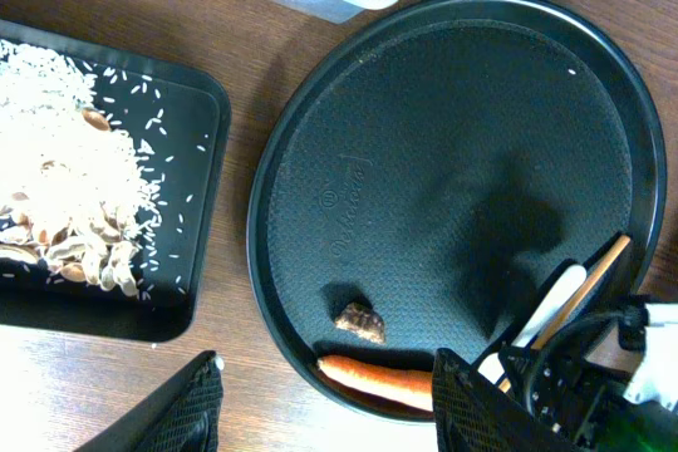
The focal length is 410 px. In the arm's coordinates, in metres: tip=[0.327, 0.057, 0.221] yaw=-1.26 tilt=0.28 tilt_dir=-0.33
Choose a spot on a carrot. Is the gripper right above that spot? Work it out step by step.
Carrot: pixel (402, 387)
Spot straight below the gripper: (278, 203)
Error right in the image: about 0.101 m
Error up in the image: about -0.157 m
Image right, in the arm's axes = (cos(yaw), sin(yaw)) = (cos(-1.26), sin(-1.26)) = (0.306, -0.952)
Image up, in the arm's axes = (-sin(yaw), cos(yaw)) = (0.952, 0.306)
Move = error right * image right + error up * image up = 0.101 * (0.306, -0.952) + (-0.157) * (0.952, 0.306) = (-0.119, -0.144) m
New position = tip + move = (0.327, 0.057) + (-0.119, -0.144) = (0.208, -0.087) m
Length of the move = sqrt((-0.119)^2 + (-0.144)^2) = 0.187 m
Lined up (within 0.02 m)? 0.187 >= 0.02, so no
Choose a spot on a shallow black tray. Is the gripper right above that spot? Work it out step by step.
Shallow black tray: pixel (461, 165)
Spot straight below the gripper: (278, 203)
Error right in the image: about 0.148 m
Error up in the image: about 0.029 m
Image right, in the arm's axes = (cos(yaw), sin(yaw)) = (cos(-1.26), sin(-1.26)) = (0.306, -0.952)
Image up, in the arm's axes = (-sin(yaw), cos(yaw)) = (0.952, 0.306)
Move = error right * image right + error up * image up = 0.148 * (0.306, -0.952) + 0.029 * (0.952, 0.306) = (0.073, -0.132) m
New position = tip + move = (0.327, 0.057) + (0.073, -0.132) = (0.400, -0.075) m
Length of the move = sqrt(0.073^2 + (-0.132)^2) = 0.151 m
Lined up (within 0.02 m)? 0.151 >= 0.02, so no
